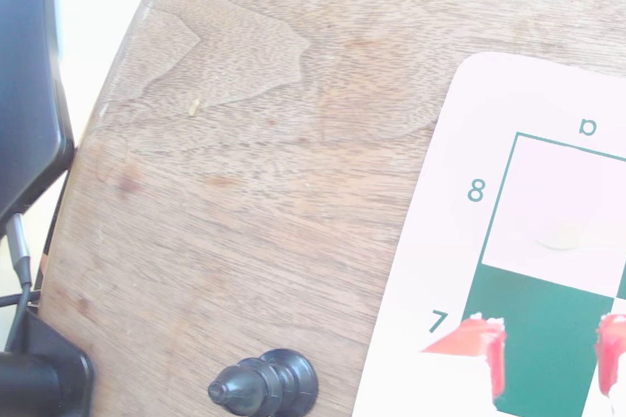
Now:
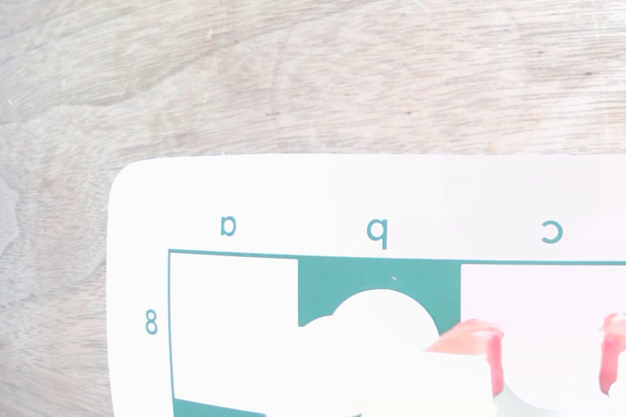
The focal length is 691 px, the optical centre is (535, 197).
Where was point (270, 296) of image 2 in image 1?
[617, 191]
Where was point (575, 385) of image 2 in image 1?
out of view
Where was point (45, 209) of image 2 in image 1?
[352, 64]
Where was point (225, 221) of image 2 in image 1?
[586, 123]
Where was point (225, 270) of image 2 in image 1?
[577, 162]
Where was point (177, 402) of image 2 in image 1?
[483, 267]
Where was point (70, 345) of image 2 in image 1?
[347, 196]
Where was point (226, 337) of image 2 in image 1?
[562, 217]
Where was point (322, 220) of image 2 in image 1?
out of view
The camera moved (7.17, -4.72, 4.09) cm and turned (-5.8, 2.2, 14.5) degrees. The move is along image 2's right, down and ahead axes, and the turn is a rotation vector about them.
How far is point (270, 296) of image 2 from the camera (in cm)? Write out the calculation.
In image 1: (617, 191)
Lens distortion: too large to triangulate
Depth ~ 14.4 cm
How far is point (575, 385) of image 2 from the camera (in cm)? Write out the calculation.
In image 1: out of view, so can't triangulate
Depth ~ 14.0 cm
